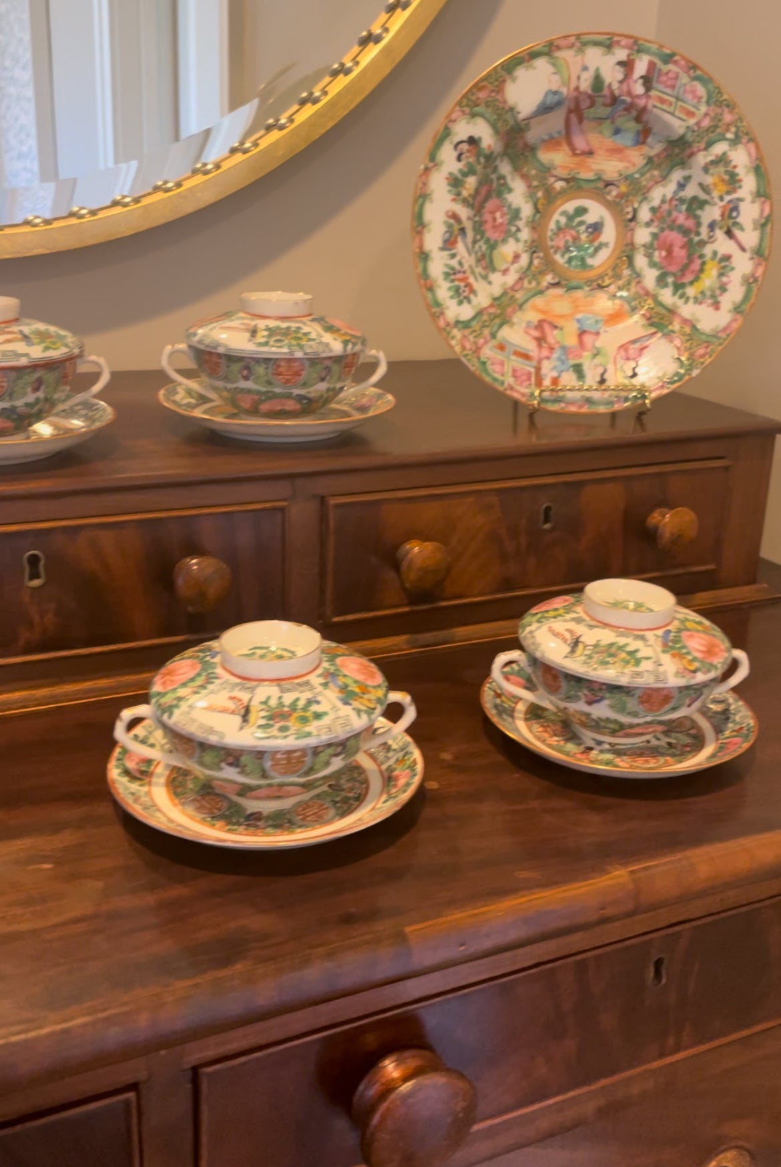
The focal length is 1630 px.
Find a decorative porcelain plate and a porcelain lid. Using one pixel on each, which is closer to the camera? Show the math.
Decorative porcelain plate: at (592, 222), depth ≈ 108.7 cm
Porcelain lid: at (269, 688), depth ≈ 77.8 cm
Comparison: 77.8 < 108.7
Answer: porcelain lid
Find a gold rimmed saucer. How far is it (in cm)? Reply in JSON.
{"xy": [277, 428], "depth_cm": 95.8}
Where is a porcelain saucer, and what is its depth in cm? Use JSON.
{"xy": [264, 802], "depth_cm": 78.8}
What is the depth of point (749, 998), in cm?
85.3
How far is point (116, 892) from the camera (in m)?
0.748
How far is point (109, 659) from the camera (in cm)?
92.1
